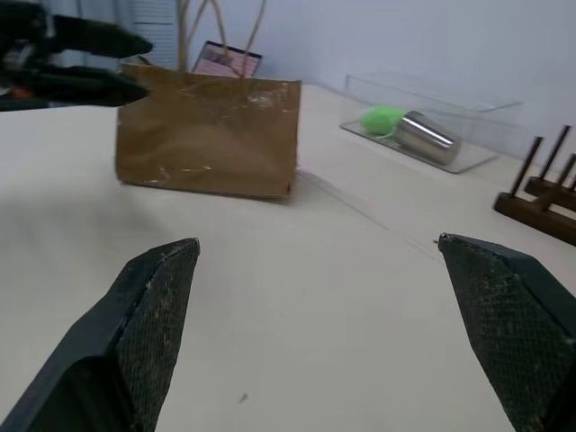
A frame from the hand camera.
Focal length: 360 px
From the lens, the surface at 495,248 is about 8.2cm away.
From the lens, the surface at 19,94 is about 24.6cm away.
From the lens, the surface at 247,119 is about 38.6cm away.
From the lens, the surface at 154,414 is about 7.0cm away.
From the lens, the surface at 549,399 is about 6.1cm away.
From the lens, the surface at 287,198 is about 41.0cm away.
The distance from the camera to the surface at 513,335 is 7.0cm.
The distance separating the surface at 287,198 and the surface at 154,414 is roughly 34.6cm.
